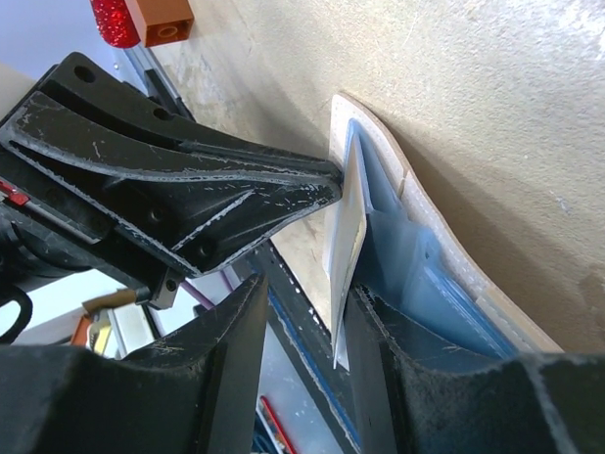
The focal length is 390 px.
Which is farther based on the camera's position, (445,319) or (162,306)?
(162,306)

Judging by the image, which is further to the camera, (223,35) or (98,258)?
(223,35)

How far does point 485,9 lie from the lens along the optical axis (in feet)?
0.297

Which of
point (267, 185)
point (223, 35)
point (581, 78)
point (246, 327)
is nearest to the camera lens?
point (581, 78)

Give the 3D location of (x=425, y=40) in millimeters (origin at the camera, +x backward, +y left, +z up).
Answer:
(-108, -35, 53)

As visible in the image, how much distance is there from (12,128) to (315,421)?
34.2 centimetres

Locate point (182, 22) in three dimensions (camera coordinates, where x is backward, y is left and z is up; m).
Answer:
(-0.259, 0.080, 0.137)

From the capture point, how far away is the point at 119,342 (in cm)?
222.9

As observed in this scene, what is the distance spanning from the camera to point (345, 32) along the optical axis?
136mm

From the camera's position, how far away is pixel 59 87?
5.69 inches

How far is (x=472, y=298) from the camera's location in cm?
9.5

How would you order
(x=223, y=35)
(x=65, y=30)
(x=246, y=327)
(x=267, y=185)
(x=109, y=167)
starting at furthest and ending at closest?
(x=65, y=30)
(x=223, y=35)
(x=267, y=185)
(x=109, y=167)
(x=246, y=327)

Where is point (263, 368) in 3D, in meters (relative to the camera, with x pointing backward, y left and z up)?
(-0.494, 0.050, -0.183)

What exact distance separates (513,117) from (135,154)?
126 millimetres

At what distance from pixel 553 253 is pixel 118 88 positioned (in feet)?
0.547

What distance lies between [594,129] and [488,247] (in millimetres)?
45

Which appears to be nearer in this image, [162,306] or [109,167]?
[109,167]

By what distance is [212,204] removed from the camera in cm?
16.8

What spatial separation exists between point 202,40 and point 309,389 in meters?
0.289

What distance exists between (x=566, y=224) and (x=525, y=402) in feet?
0.258

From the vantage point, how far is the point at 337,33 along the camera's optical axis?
13.9 cm

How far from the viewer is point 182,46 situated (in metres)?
0.298

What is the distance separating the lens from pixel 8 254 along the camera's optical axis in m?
0.187
